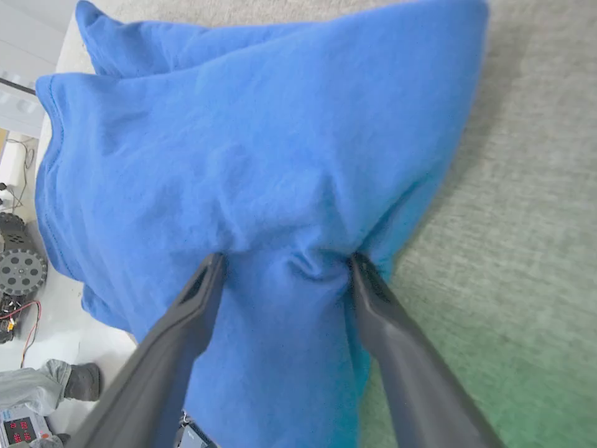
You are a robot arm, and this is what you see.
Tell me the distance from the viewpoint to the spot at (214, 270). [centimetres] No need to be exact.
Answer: approximately 10 cm
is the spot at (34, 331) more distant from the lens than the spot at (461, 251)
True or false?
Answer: true
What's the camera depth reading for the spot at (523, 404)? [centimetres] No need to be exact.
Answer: approximately 8 cm
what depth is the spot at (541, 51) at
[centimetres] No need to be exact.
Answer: approximately 8 cm
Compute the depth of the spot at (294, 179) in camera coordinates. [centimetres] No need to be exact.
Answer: approximately 10 cm
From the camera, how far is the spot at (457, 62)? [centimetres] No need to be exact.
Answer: approximately 8 cm
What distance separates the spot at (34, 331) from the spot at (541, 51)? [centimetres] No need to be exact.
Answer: approximately 207 cm
